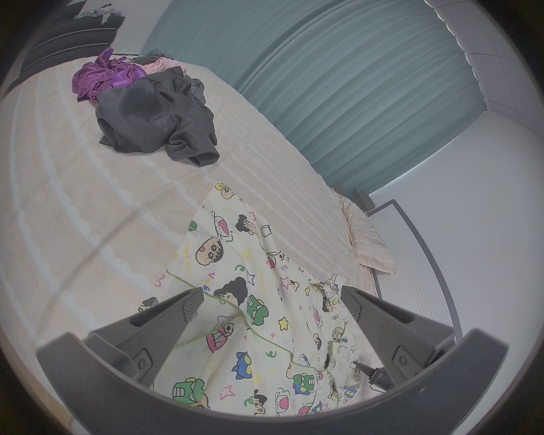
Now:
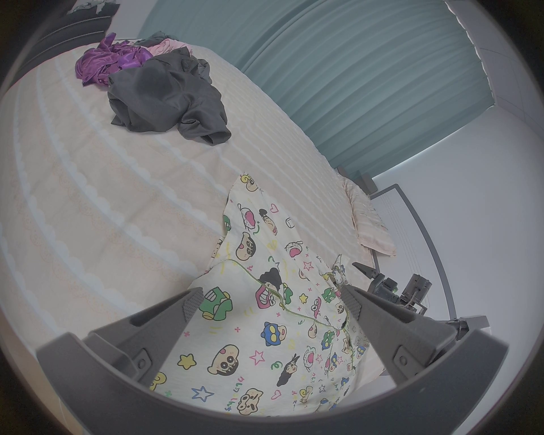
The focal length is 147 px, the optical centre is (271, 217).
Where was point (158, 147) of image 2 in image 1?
[143, 169]
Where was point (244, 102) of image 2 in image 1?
[238, 122]
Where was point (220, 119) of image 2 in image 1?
[208, 140]
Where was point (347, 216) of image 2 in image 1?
[344, 235]
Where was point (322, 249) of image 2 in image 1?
[316, 273]
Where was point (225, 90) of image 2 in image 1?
[219, 110]
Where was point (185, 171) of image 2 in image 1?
[168, 194]
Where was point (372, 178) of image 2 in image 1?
[369, 195]
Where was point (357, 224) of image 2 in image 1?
[355, 243]
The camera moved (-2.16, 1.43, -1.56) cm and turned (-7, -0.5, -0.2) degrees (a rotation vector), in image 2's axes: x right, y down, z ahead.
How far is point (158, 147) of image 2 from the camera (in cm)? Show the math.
In image 1: (143, 169)
Lens distortion: too large to triangulate
Depth by eye ≈ 20.4 cm
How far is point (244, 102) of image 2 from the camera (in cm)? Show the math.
In image 1: (238, 122)
Lens distortion: too large to triangulate
Depth by eye ≈ 53.3 cm
